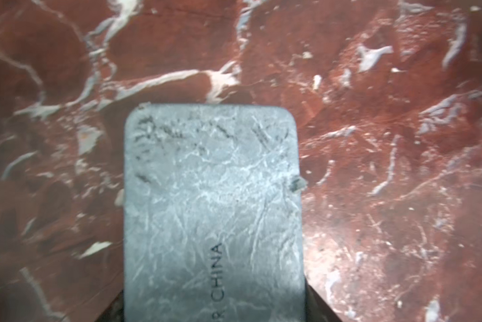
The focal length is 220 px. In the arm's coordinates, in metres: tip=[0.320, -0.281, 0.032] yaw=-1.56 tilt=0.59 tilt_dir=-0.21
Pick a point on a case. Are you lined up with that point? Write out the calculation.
Case: pixel (213, 210)
Going straight down, the gripper lands at: (216, 293)
Gap right in the image ≈ -0.005 m
Gap up in the image ≈ 0.034 m
Image right, in the arm's axes = (cos(yaw), sin(yaw)) = (cos(-1.56), sin(-1.56)) = (0.011, -1.000)
Image up, in the arm's axes = (-sin(yaw), cos(yaw)) = (1.000, 0.011)
Move = gap right · image right + gap up · image up = -0.005 · (0.011, -1.000) + 0.034 · (1.000, 0.011) = (0.034, 0.005) m
Goal = tip + move = (0.320, -0.281) + (0.034, 0.005) = (0.354, -0.276) m
Length of the move = √(0.034² + 0.005²) = 0.034 m
Lined up (within 0.02 m)? 0.034 ≥ 0.02, so no
